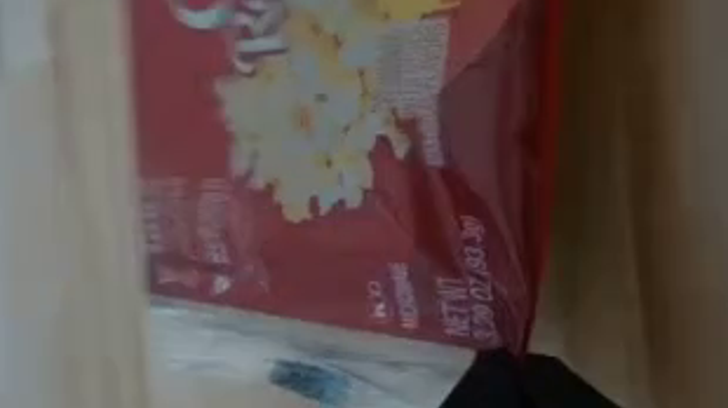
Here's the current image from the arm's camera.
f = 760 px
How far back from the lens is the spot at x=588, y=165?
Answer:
Approximately 115 mm.
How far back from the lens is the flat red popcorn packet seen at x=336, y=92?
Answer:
Roughly 132 mm from the viewpoint.
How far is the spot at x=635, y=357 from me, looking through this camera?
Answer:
Depth: 111 mm.
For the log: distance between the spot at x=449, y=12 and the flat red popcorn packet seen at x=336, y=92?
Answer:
approx 26 mm
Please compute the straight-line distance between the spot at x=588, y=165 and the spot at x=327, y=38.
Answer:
It's about 49 mm.
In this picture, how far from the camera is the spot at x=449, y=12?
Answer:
Roughly 116 mm.
